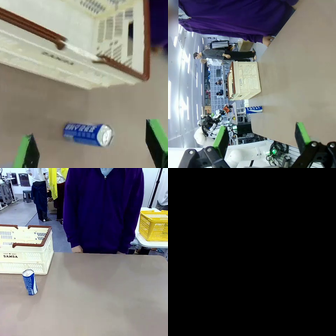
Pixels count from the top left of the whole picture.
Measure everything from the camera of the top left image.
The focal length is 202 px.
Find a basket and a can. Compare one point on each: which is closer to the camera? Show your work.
Basket: at (24, 26), depth: about 26.4 cm
Can: at (88, 135), depth: about 43.4 cm
Depths: 26.4 < 43.4
Closer: basket
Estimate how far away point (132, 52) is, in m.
0.494
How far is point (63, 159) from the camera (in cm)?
50.0
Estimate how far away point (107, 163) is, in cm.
59.3
